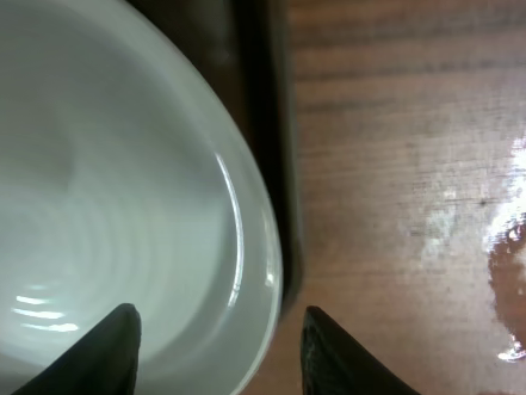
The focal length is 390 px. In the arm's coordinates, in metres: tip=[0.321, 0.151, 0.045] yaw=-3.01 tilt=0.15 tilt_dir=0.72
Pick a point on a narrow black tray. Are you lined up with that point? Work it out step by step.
Narrow black tray: at (214, 8)
Where the gripper would land: (236, 202)
Offset right in the picture ~ -0.008 m
Offset up in the picture ~ 0.066 m
Picture right, in the arm's axes = (cos(yaw), sin(yaw)) = (cos(-3.01), sin(-3.01)) = (-0.991, -0.131)
Picture up, in the arm's axes = (-sin(yaw), cos(yaw)) = (0.131, -0.991)
Move = offset right * picture right + offset up * picture up = -0.008 * (-0.991, -0.131) + 0.066 * (0.131, -0.991) = (0.017, -0.064) m
New position = tip + move = (0.321, 0.151) + (0.017, -0.064) = (0.338, 0.087) m
Length of the move = sqrt(0.017**2 + (-0.064)**2) = 0.066 m
Lined up (within 0.02 m)? 0.066 >= 0.02, so no
